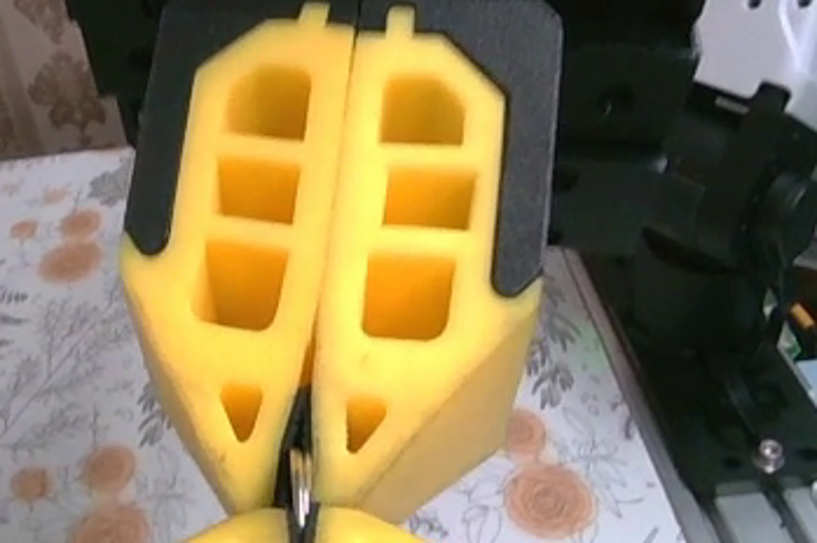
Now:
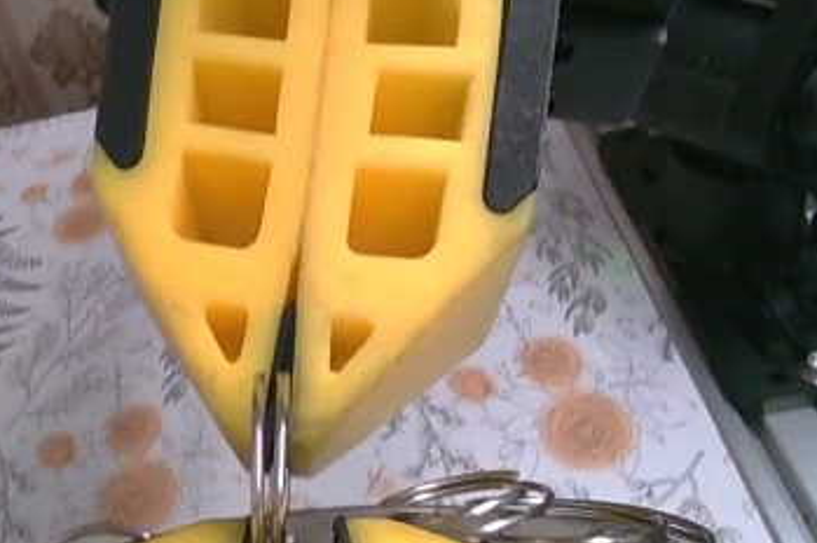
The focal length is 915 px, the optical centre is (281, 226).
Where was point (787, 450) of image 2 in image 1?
[736, 532]
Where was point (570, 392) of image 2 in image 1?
[533, 462]
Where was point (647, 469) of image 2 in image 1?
[603, 541]
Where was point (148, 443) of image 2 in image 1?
[122, 483]
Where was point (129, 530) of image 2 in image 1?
out of view
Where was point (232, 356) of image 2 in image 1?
moved
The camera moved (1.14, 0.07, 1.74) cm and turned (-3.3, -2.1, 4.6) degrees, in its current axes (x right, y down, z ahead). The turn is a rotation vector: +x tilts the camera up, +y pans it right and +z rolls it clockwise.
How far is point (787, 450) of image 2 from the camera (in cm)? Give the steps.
Same point in image 1: (736, 532)
Lens distortion: small
With the camera's turn undone = (736, 532) rotated by (3.3, 2.1, -4.6) degrees = (792, 441)
Parallax in y = 441 − 450 = -9 px, too small to triangulate
Depth by eye ≈ 37.1 cm
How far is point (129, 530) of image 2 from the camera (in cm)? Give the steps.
Same point in image 1: out of view, so can't triangulate
Depth by eye ≈ 40.3 cm
